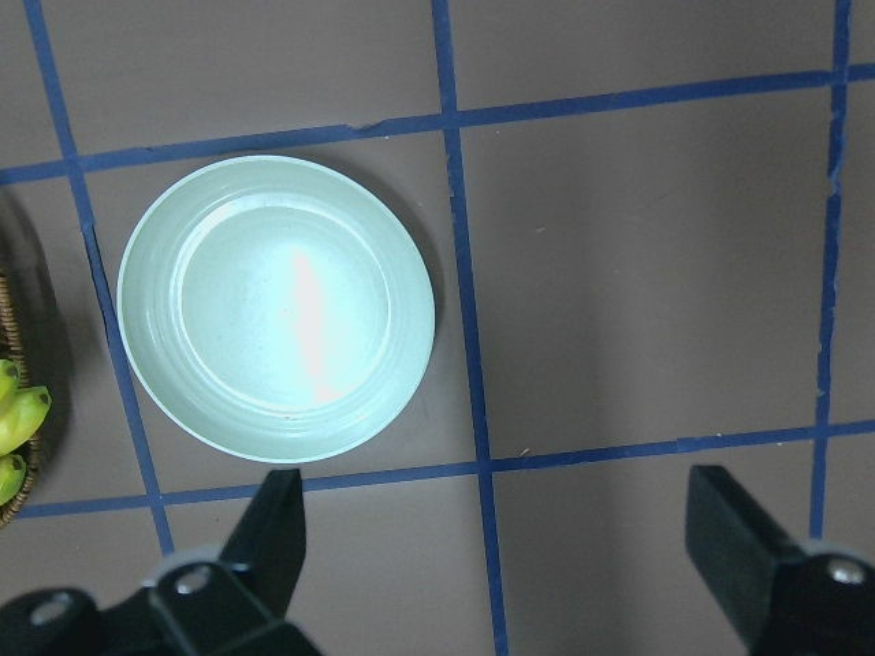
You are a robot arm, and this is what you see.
When the round pale mint-green plate seen at <275, 299> and the basket seen at <10, 335> are compared by distance to the fingertips, the closer is the round pale mint-green plate.
